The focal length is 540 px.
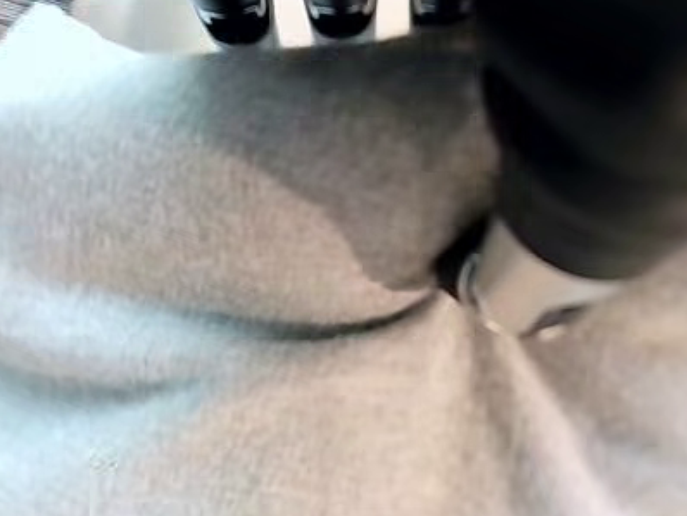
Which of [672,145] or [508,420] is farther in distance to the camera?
[508,420]

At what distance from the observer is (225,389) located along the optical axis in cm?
9.4

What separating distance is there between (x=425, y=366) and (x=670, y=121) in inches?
2.68

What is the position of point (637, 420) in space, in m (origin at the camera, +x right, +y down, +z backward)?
(0.062, 0.034, -0.107)

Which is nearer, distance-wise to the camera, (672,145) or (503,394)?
(672,145)

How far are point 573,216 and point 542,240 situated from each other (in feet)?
0.04

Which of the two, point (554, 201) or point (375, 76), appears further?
point (375, 76)

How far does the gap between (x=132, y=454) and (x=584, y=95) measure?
87 millimetres

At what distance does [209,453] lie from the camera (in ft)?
0.31

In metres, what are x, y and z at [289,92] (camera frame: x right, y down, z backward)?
(-0.009, -0.030, -0.098)

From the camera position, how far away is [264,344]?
96 mm

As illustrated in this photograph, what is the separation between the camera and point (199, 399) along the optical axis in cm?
9.4

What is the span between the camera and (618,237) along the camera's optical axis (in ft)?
0.23

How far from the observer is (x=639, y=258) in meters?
0.07

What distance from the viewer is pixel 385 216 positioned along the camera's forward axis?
0.10 meters

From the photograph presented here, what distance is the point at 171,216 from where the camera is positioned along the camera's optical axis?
9.1 cm

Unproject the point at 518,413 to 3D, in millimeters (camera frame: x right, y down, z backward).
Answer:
(36, 32, -108)

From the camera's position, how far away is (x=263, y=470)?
0.10 metres

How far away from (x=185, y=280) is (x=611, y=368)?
0.09 metres

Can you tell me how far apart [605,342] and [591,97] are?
0.238 ft
